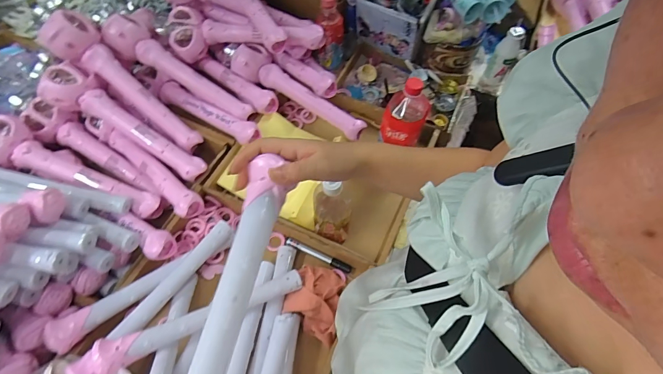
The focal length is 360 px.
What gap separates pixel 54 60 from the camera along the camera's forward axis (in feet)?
2.287

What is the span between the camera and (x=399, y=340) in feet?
0.902

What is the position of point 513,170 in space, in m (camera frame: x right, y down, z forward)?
(0.116, -0.010, 0.234)

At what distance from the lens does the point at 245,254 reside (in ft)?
1.048

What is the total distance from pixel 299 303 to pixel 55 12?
0.658m

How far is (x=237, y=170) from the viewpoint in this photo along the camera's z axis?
1.220 ft

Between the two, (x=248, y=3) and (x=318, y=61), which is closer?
(x=248, y=3)

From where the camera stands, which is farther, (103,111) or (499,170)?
(103,111)

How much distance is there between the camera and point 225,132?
0.764 m

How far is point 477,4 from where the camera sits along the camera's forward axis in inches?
30.67

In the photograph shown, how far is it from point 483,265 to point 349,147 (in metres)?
0.211

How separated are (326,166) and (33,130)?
65.3cm

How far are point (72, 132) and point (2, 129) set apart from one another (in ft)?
0.329

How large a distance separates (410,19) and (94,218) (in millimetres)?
726

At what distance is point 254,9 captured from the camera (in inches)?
29.19

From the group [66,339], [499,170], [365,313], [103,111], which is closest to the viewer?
[499,170]

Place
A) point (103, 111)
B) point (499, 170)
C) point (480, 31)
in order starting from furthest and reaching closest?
point (480, 31), point (103, 111), point (499, 170)

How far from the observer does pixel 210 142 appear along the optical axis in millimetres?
773

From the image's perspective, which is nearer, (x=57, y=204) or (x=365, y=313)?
(x=365, y=313)

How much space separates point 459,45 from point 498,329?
2.495ft

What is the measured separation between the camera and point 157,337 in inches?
20.52

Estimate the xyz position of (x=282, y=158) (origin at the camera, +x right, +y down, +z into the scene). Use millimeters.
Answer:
(-51, -29, 375)

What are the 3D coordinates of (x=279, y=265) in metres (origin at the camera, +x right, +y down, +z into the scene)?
(-0.091, 0.139, 0.642)
